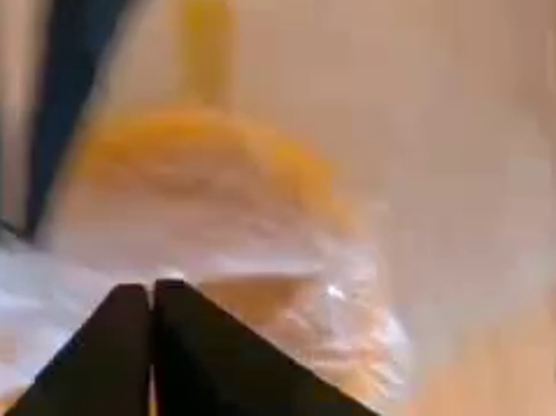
(1) How far does the camera sit from pixel column 380, row 77? (Unit: cm) Reply in plain English.
Solution: The camera sees pixel column 380, row 77 at a depth of 26.9 cm.
(2) what is distance of pixel column 133, row 49 to the camera
(Unit: cm) Reply in plain English.
Solution: From the lens, pixel column 133, row 49 is about 25.6 cm away.
(3) Give the depth of pixel column 59, row 94 relative to the camera. (Unit: cm) Reply in plain English.
Solution: In camera coordinates, pixel column 59, row 94 has a depth of 12.0 cm.
(4) the depth at pixel column 466, row 354? (Unit: cm) Reply in plain English.
Solution: The estimated depth of pixel column 466, row 354 from the camera is 27.2 cm.
(5) Judging from the image, how far is pixel column 468, row 238 from pixel column 466, row 354? (Unit: cm) Reply in plain English.
Solution: Measured in 3D, the distance from pixel column 468, row 238 to pixel column 466, row 354 is 3.8 cm.
(6) Report the depth value at pixel column 524, row 26. (Unit: cm) Reply in plain English.
Solution: Relative to the camera, pixel column 524, row 26 sits at a depth of 27.7 cm.
(7) what depth is pixel column 468, row 238 at
(Unit: cm) Reply in plain English.
Solution: Measured from the camera, pixel column 468, row 238 is 27.3 cm away.
(8) Range to pixel column 24, row 59? (Unit: cm) Reply in plain English.
Solution: In camera coordinates, pixel column 24, row 59 has a depth of 24.8 cm.
